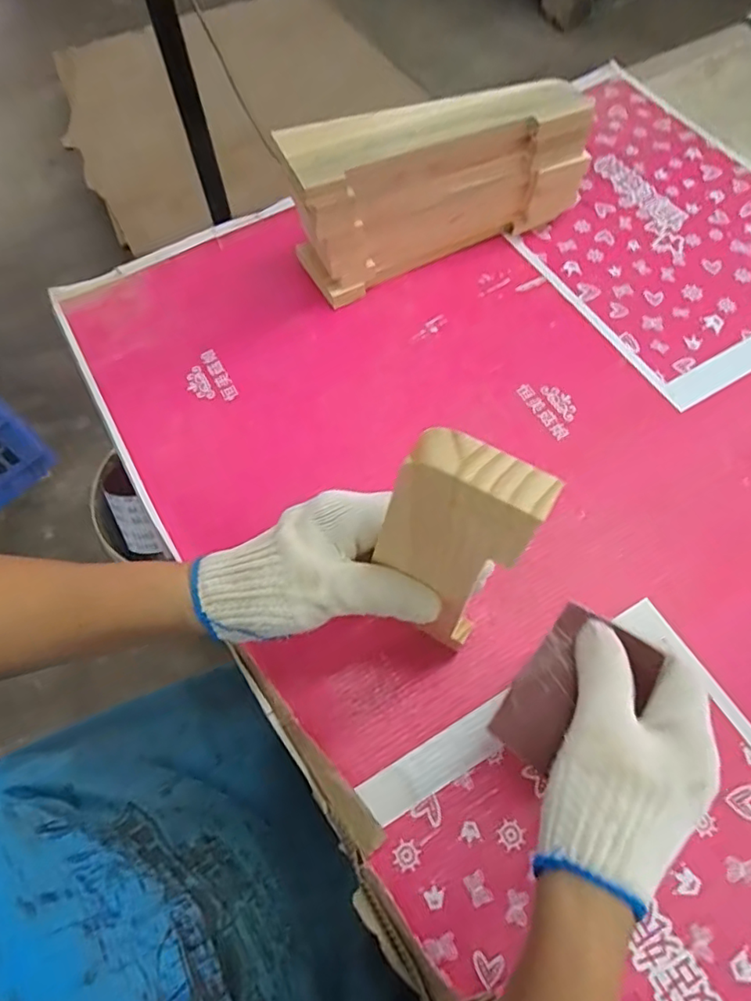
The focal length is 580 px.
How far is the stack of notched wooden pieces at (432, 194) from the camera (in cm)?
49.0
